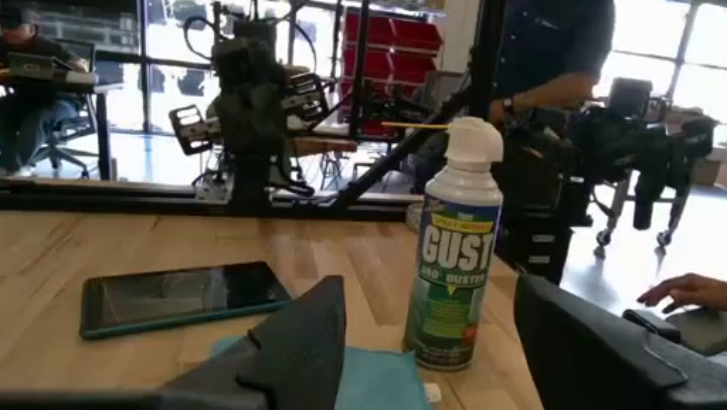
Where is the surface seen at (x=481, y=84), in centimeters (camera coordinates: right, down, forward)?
(19.3, -19.7, 74.4)

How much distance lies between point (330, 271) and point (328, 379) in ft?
1.642

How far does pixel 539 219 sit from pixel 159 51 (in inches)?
145.27

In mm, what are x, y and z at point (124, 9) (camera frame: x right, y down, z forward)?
(-1811, -1484, 3638)

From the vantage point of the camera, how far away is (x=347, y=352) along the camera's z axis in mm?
389

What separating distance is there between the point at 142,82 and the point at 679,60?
4.858m

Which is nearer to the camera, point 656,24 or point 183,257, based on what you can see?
point 183,257

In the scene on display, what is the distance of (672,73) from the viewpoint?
14.191ft

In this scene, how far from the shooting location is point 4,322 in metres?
0.427

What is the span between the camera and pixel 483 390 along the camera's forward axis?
0.381m

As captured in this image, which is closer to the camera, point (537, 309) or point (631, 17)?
point (537, 309)

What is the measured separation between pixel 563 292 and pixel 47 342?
452 millimetres

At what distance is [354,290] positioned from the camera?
0.540 meters

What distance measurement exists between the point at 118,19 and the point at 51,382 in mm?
3963

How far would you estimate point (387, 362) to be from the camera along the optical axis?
1.256 ft

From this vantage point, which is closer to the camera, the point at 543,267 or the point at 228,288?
the point at 228,288

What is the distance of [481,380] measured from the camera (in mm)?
393

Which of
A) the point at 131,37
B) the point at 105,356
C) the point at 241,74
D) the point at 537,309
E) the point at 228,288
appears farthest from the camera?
the point at 131,37

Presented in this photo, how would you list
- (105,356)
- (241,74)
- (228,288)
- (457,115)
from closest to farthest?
(105,356) < (228,288) < (241,74) < (457,115)

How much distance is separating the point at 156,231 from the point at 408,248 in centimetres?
35.3

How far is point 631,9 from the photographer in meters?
4.149

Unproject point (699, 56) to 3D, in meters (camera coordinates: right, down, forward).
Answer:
(3.282, -1.457, 4.270)

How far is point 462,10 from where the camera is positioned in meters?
3.503
